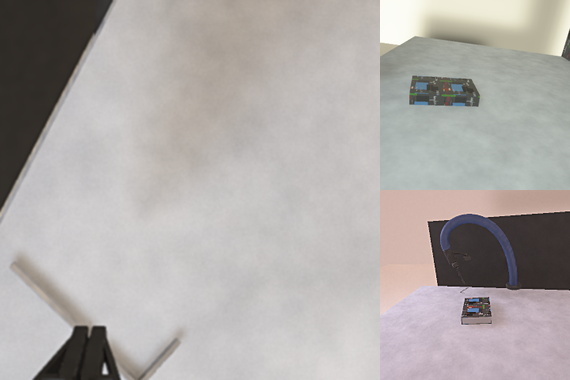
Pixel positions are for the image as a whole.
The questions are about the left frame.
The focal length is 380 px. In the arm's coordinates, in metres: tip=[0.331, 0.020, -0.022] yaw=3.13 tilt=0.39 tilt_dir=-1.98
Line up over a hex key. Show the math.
Hex key: pixel (72, 321)
Where the gripper would land: (89, 314)
Gap right in the image ~ -0.007 m
Gap up in the image ~ -0.002 m
Image right, in the arm's axes = (cos(yaw), sin(yaw)) = (cos(3.13), sin(3.13)) = (-1.000, 0.012)
Image up, in the arm's axes = (-sin(yaw), cos(yaw)) = (-0.012, -1.000)
Move = gap right * image right + gap up * image up = -0.007 * (-1.000, 0.012) + (-0.002) * (-0.012, -1.000) = (0.007, 0.002) m
Target = tip + move = (0.331, 0.020) + (0.007, 0.002) = (0.338, 0.022) m
Length of the move = sqrt(0.007**2 + 0.002**2) = 0.007 m
Already lined up (within 0.02 m)? 0.007 < 0.02, so yes
